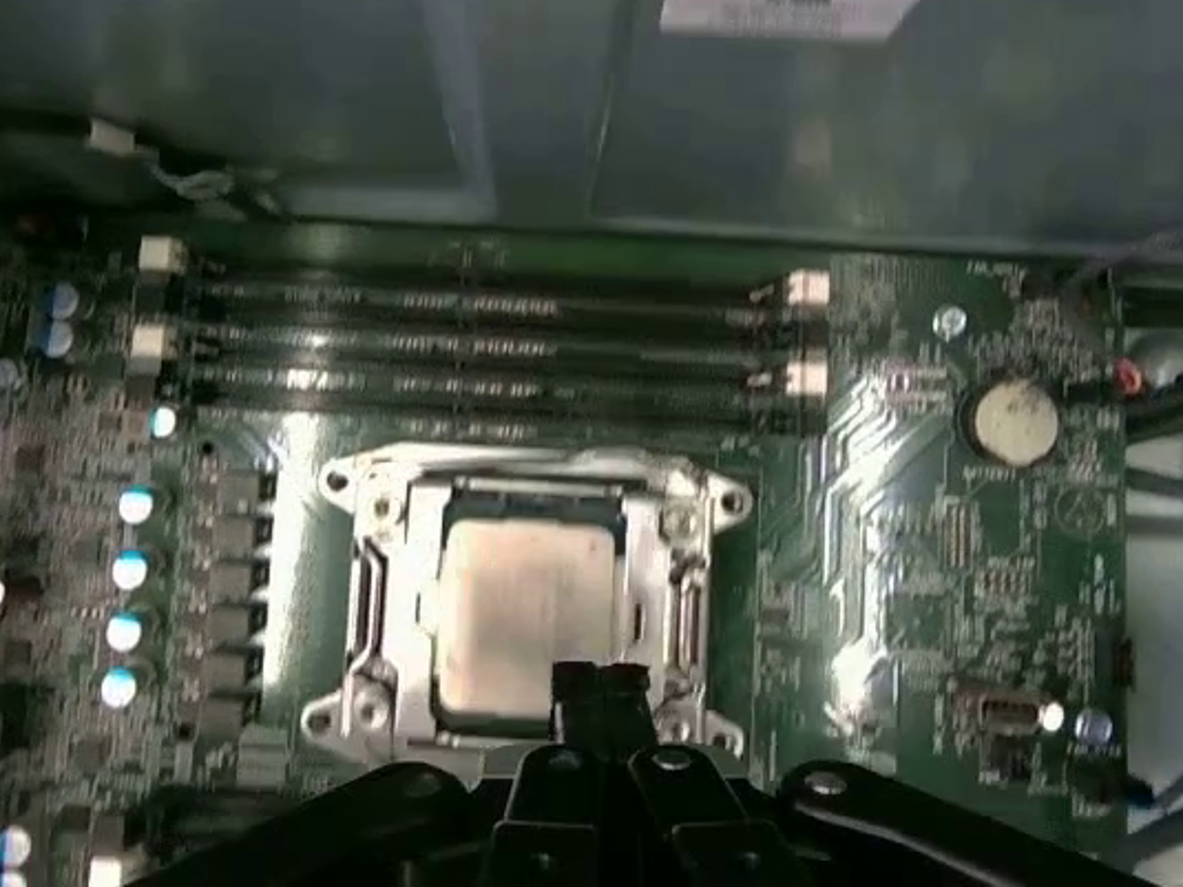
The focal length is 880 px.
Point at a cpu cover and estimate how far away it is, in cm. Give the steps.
Pixel: (682, 589)
Opposite edges: (349, 603), (705, 615)
Size in pixels = sqrt((705 - 349)^2 + (615 - 603)^2) = 356 px
Physical size ≈ 8.1 cm
Distance from the camera = focal length * physical size / size in pixels = 880 * 8.1 / 356 = 20.0 cm
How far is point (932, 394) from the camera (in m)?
0.212
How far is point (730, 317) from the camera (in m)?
0.210
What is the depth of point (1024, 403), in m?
0.207
